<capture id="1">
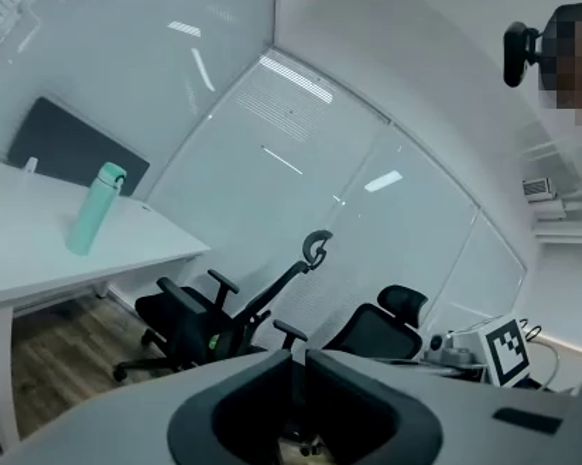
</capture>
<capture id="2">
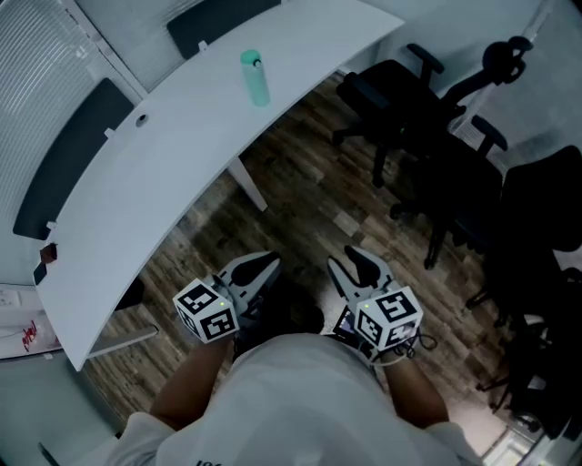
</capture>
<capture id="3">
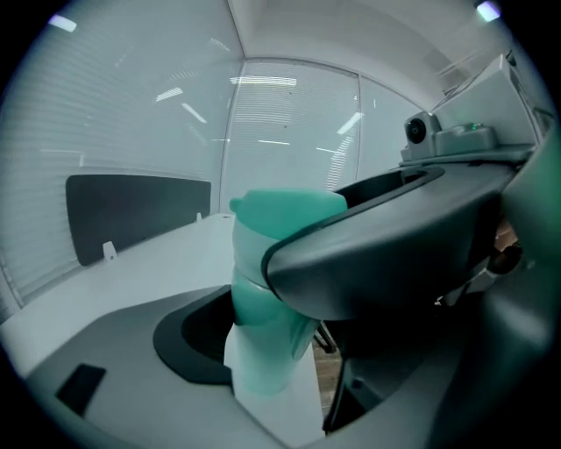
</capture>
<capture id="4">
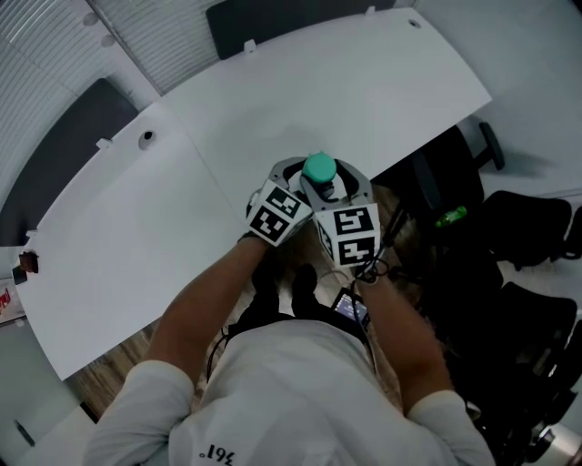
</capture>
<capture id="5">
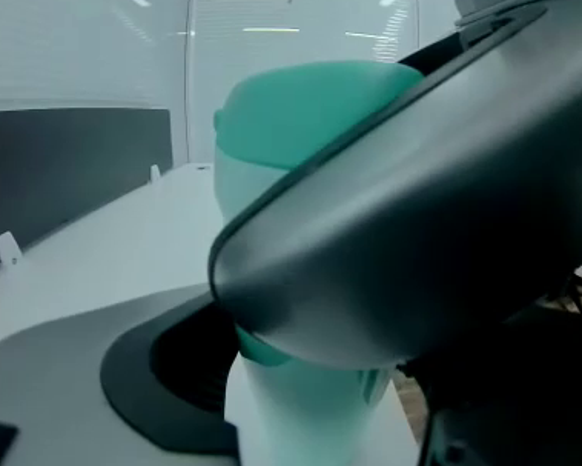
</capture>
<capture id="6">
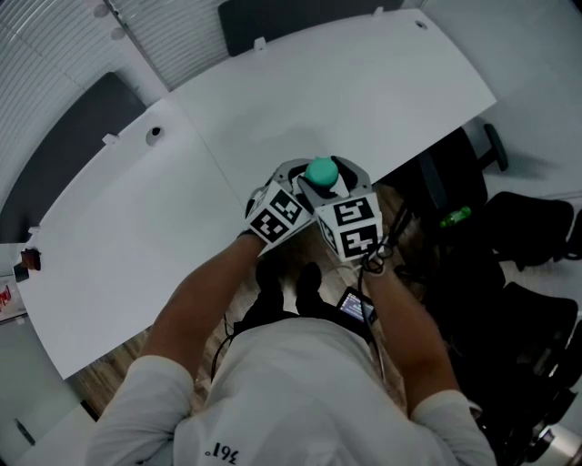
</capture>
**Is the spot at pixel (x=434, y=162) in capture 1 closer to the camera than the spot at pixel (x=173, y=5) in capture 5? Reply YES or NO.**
NO

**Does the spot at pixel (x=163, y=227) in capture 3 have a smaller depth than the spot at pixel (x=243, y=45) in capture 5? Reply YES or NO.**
YES

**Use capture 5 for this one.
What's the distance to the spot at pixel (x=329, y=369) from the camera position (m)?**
0.08 metres

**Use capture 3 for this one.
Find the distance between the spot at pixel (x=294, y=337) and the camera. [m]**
0.06 metres

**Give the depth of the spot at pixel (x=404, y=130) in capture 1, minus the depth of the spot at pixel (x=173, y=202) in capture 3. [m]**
1.06 metres

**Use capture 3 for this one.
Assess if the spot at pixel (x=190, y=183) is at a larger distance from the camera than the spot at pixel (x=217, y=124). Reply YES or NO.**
NO

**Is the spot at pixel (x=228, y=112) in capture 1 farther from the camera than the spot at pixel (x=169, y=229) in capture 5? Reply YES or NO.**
YES

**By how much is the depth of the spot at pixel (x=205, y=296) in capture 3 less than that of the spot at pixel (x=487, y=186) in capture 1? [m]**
1.62 metres

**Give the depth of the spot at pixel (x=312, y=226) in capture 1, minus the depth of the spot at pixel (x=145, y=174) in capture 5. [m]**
0.80 metres

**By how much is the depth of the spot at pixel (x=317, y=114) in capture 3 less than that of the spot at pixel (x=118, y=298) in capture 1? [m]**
0.40 metres

